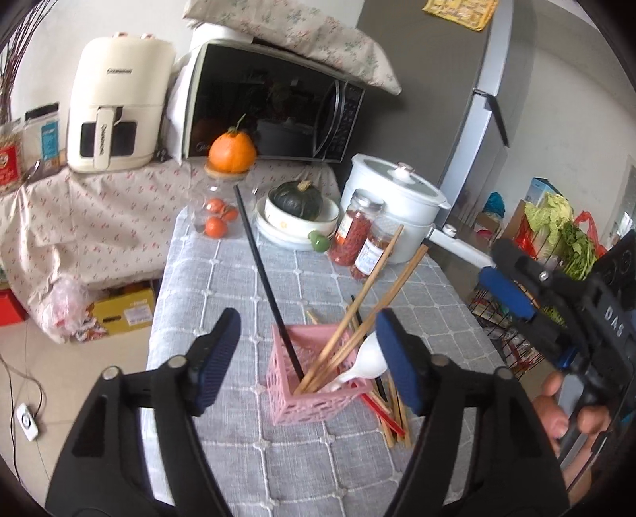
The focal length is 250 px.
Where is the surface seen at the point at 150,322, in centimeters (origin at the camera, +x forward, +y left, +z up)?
(53.9, 42.2, -19.4)

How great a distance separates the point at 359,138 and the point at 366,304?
0.66m

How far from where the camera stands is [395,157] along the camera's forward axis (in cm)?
73.2

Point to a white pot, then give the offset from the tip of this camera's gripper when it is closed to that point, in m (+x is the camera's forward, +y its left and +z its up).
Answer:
(393, 199), offset (0.303, -0.162, 0.131)

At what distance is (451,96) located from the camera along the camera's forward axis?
20.65 inches

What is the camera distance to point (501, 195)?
6.727 ft

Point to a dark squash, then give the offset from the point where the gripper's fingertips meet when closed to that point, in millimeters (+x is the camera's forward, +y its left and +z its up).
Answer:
(296, 211), offset (317, 21, 107)

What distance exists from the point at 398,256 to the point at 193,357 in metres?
0.49

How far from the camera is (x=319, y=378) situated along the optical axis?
208mm

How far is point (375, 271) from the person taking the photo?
0.23 metres

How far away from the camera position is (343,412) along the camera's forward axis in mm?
241

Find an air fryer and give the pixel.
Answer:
[119,107]

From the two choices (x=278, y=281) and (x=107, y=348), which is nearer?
(x=278, y=281)

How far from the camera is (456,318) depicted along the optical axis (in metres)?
0.43

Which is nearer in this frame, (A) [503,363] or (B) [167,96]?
(A) [503,363]

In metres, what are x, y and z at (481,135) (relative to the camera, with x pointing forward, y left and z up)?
(0.496, -0.485, 0.322)

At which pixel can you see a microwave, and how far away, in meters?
[270,107], 0.464 meters

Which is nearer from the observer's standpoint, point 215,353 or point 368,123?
point 215,353

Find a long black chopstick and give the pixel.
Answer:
(258, 259)

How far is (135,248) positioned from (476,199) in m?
1.23

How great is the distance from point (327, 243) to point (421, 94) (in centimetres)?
60.9

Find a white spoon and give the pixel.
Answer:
(365,362)

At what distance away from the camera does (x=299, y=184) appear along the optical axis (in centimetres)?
46.1
